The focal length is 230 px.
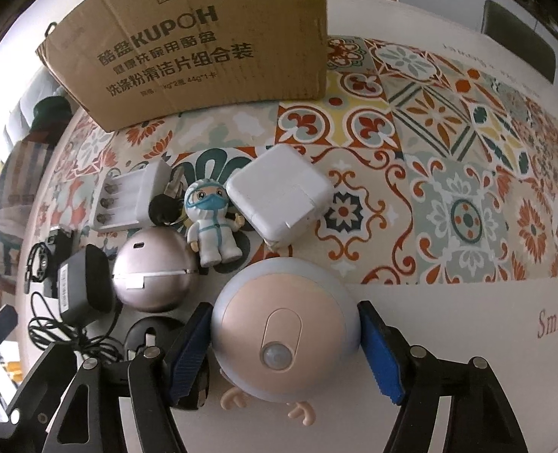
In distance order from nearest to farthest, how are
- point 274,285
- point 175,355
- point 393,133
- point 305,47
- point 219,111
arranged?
point 175,355 → point 274,285 → point 305,47 → point 393,133 → point 219,111

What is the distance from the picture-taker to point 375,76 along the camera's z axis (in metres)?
0.18

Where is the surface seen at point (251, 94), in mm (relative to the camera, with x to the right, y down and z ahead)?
(-22, -106, 164)

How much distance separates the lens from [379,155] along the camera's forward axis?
0.483 ft

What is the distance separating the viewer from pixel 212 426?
102mm

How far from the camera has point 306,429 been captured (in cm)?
9.6

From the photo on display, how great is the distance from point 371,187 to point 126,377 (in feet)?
0.53

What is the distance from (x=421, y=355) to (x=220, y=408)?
0.12 metres

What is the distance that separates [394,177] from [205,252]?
0.415ft

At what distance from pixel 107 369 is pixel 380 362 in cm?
10.9

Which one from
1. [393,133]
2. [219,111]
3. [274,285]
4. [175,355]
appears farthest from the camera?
[219,111]

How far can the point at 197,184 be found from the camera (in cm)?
12.6

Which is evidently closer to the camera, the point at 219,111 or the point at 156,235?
the point at 156,235

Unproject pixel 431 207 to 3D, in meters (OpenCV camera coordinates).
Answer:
(0.099, -0.014, 0.130)

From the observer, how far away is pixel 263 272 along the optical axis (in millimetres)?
100

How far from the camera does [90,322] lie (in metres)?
0.12

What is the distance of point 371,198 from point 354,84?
0.12 meters

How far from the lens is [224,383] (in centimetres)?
11.2

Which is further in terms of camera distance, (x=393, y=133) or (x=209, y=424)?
(x=393, y=133)

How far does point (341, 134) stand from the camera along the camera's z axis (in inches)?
6.18

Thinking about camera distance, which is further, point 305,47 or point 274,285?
point 305,47

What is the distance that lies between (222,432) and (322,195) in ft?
0.51

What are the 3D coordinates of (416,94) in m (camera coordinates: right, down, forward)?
(0.126, -0.126, 0.165)
